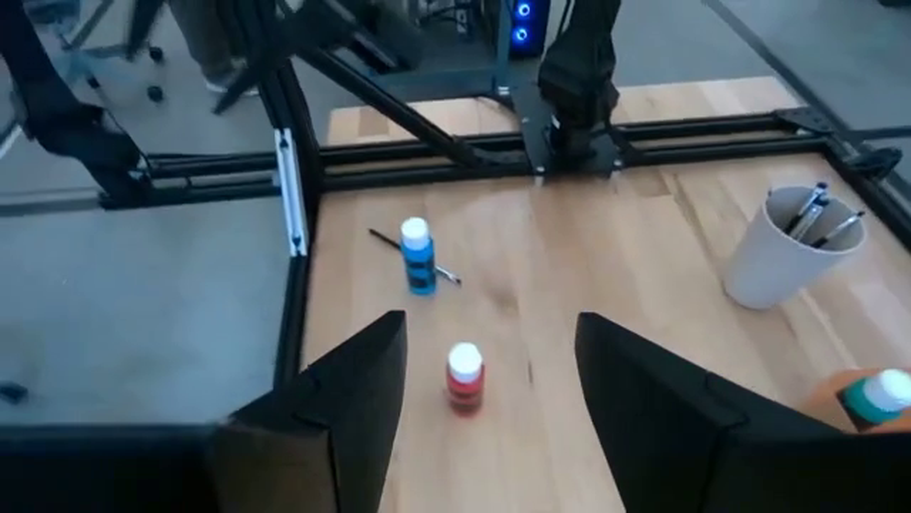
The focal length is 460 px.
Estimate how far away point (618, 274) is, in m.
0.540
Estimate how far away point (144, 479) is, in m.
0.034
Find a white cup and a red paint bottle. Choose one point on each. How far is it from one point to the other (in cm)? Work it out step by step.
White cup: at (776, 264), depth ≈ 44.0 cm
Red paint bottle: at (466, 362), depth ≈ 37.1 cm
Offset in the image plane ≈ 31.0 cm
Depth offset = 44.0 - 37.1 = 6.9 cm
Total distance = √(offset in the image plane² + depth offset²) = √(31.0² + 6.9²) = 31.8 cm
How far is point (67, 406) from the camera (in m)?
1.309
